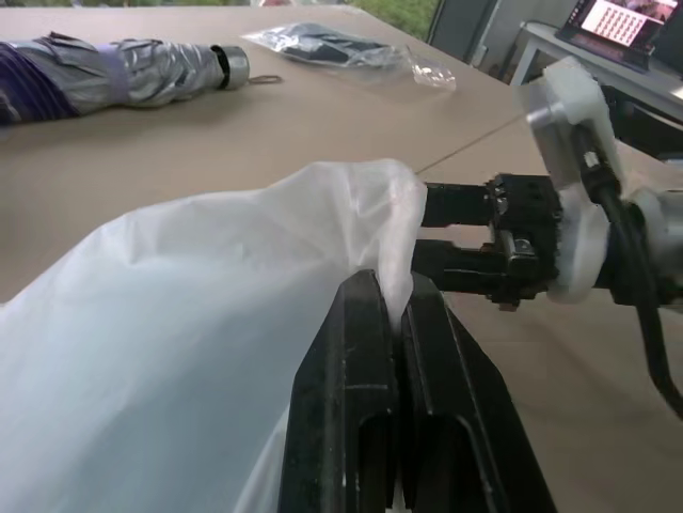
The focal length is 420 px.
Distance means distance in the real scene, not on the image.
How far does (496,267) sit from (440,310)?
118mm

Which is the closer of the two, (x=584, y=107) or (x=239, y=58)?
(x=584, y=107)

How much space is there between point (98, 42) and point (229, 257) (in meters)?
0.37

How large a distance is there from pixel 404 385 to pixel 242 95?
15.02 inches

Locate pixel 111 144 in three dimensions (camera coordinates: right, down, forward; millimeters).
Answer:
(-158, -77, 288)

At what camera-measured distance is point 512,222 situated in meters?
0.18

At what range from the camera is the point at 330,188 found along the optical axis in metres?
0.12

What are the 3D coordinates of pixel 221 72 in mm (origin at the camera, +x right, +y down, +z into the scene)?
(-105, -163, 370)

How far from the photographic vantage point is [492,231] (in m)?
0.20

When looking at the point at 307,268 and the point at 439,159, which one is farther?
the point at 439,159

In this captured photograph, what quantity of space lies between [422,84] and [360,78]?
87mm

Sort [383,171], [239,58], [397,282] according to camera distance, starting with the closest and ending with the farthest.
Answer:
1. [397,282]
2. [383,171]
3. [239,58]

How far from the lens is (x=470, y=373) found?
2.48 inches

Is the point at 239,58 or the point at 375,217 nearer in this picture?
the point at 375,217

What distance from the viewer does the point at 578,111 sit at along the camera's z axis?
14.2cm

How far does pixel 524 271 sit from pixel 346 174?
0.332ft

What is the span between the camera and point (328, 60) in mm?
491

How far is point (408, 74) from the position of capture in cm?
53.8

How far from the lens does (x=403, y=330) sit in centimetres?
7.1

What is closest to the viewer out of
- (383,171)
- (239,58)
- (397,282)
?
(397,282)

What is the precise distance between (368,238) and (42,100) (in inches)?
10.97

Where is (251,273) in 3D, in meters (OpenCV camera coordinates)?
(-0.024, 0.005, 0.115)

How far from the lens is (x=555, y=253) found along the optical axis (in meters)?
0.18
